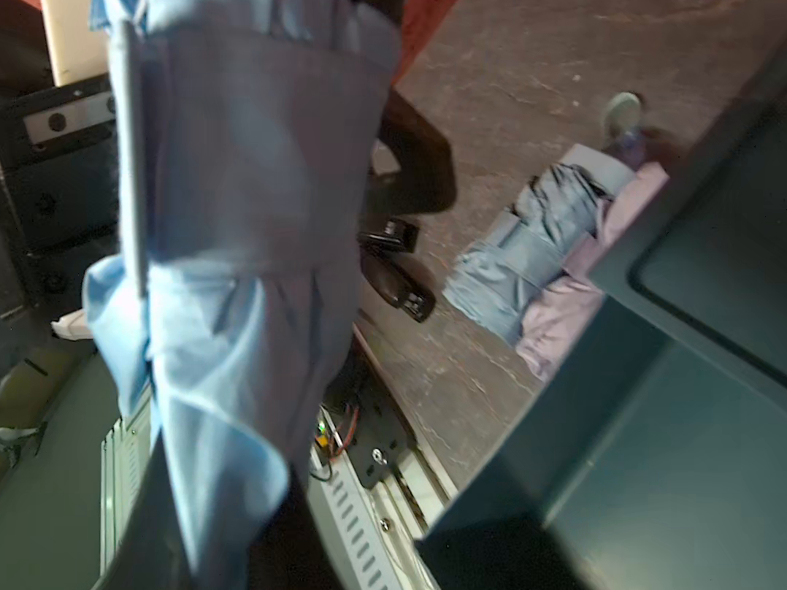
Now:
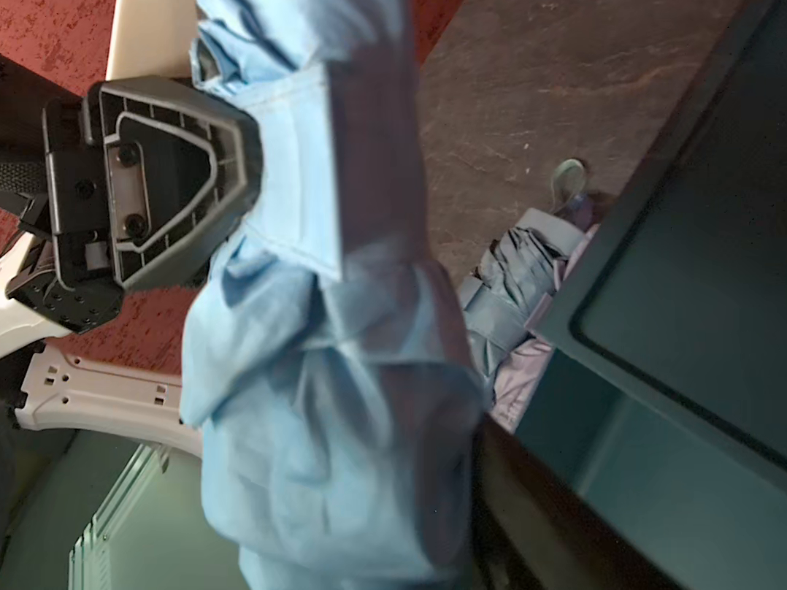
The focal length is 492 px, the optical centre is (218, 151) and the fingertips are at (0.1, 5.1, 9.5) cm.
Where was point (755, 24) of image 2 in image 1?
out of view
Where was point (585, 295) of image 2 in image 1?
[649, 244]
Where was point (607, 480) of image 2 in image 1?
[646, 412]
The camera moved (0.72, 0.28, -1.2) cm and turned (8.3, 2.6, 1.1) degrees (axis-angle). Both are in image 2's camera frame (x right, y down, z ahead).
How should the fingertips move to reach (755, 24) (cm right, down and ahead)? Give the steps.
Same point in image 1: out of view, so can't triangulate
Depth ≈ 19.6 cm
Right of the camera ≈ 21.5 cm
Down from the camera ≈ -4.7 cm
Offset = (right, down, depth) − fingertips = (21.5, -4.7, 19.6) − (0.1, 5.1, 9.5) = (21.4, -9.8, 10.1) cm
If I closed now, would that point be between the fingertips? no
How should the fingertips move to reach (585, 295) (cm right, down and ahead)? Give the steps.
Same point in image 1: (649, 244)
Lens distortion: small
With the camera's turn undone = (649, 244) rotated by (-8.3, -2.6, -1.1) degrees = (628, 307)
Disparity in x = 628 − 585 = 43 px
Pixels from centre = 628 − 218 = 410 px
Depth = (focal length × move right − pixels from centre × move ahead) ÷ disparity = (492 × 0.72 − 410 × (-1.2)) ÷ 43 = (354.24 − (-492)) ÷ 43 = 846.24 ÷ 43 = 19.7 cm
Right of the camera ≈ 14.7 cm
Down from the camera ≈ 5.4 cm
Offset = (right, down, depth) − fingertips = (14.7, 5.4, 19.7) − (0.1, 5.1, 9.5) = (14.6, 0.3, 10.2) cm
If I closed now, would that point be between the fingertips? no
